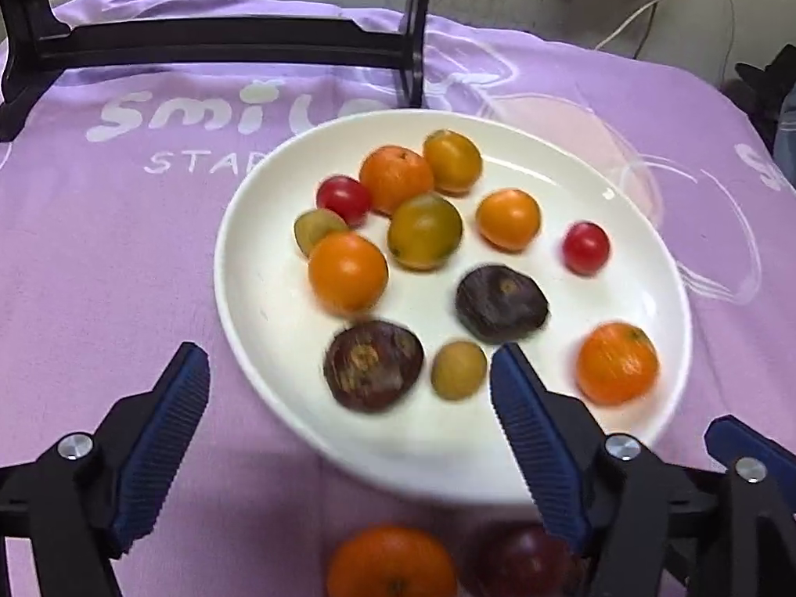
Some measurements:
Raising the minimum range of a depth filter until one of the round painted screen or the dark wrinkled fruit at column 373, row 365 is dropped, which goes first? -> The dark wrinkled fruit.
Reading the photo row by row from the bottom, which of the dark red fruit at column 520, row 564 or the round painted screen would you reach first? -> The dark red fruit.
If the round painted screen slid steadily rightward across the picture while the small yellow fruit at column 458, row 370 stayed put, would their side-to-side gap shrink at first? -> Yes.
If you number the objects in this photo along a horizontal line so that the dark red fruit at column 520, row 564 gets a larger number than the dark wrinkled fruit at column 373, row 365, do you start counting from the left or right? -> Left.
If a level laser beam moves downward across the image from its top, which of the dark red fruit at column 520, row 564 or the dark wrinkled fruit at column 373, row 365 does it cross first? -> The dark wrinkled fruit.
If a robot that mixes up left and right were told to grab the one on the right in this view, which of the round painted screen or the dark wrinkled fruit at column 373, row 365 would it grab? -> The round painted screen.
